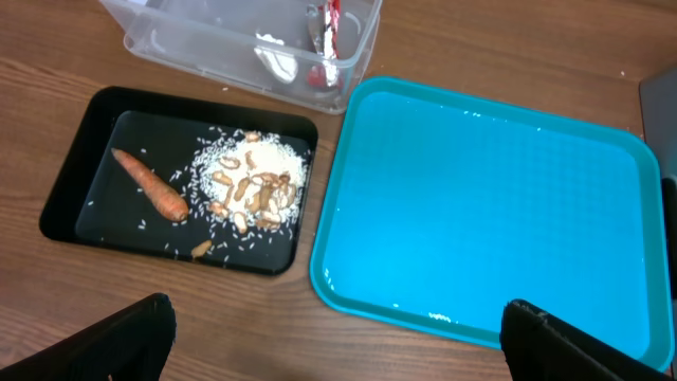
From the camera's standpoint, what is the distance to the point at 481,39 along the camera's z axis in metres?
0.510

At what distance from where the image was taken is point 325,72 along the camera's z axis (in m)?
0.380

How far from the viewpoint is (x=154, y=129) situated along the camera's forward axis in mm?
429

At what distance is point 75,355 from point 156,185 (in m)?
0.365

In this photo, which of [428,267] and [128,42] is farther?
[128,42]

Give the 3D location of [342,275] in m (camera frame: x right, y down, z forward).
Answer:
(0.002, 0.095, 0.390)

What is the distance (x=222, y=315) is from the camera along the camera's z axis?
1.219 feet

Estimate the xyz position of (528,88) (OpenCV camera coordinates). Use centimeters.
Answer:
(26.9, -14.8, 48.8)

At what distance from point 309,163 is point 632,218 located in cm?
41.8

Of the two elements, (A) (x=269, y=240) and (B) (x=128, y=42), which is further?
(B) (x=128, y=42)

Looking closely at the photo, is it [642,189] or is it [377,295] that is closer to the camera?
[377,295]

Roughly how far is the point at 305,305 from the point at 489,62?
0.421 meters

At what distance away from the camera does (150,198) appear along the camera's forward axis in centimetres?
38.8

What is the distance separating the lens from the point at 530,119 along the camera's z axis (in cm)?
46.1

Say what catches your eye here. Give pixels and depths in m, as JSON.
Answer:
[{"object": "orange carrot", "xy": [150, 184], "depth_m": 0.387}, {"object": "black tray", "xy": [73, 201], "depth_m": 0.387}]

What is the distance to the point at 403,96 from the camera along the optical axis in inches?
18.34

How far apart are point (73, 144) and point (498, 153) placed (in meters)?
0.516

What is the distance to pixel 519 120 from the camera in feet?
1.523
